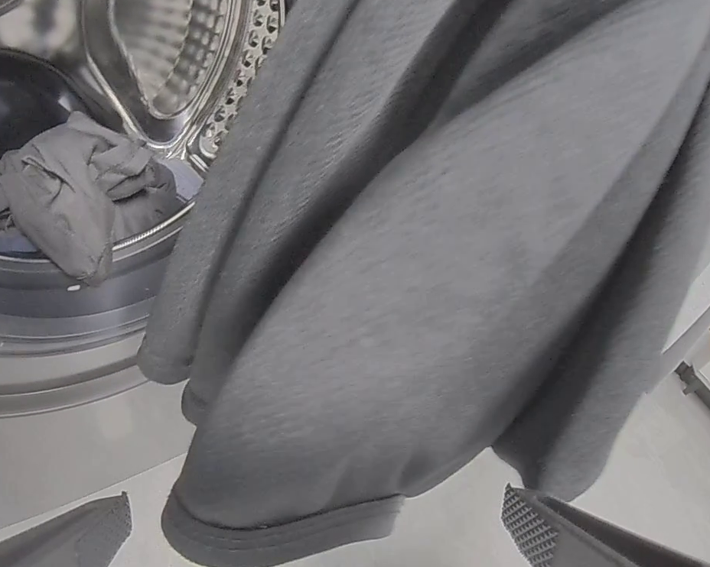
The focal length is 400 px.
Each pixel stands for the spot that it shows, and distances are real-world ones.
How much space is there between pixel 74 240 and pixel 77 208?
2.4 cm

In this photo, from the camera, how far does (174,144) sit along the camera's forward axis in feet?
1.711

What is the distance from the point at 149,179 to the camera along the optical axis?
1.148 ft

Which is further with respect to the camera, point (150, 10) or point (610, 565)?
point (150, 10)

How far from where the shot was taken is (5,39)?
27.0cm

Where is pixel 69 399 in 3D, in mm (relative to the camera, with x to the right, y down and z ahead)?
(-228, 93, 263)

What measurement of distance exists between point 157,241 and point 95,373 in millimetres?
126

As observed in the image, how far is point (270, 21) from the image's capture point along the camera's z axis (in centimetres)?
43.0

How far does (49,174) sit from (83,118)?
3.47 inches

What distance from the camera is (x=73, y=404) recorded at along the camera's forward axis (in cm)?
26.8

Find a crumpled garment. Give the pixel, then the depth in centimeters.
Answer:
(72, 205), 24.6 centimeters

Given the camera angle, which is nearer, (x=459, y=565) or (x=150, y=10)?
(x=150, y=10)

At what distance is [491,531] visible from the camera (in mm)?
653

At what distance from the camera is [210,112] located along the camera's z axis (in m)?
0.516

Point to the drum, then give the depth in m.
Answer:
(32, 5), 0.267 m

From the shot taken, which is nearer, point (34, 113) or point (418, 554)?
point (34, 113)

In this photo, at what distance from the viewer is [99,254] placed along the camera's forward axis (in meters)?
0.265

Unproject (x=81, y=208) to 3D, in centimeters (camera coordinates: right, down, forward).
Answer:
(-19.9, -5.7, 24.9)

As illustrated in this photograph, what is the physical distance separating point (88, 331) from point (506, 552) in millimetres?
770
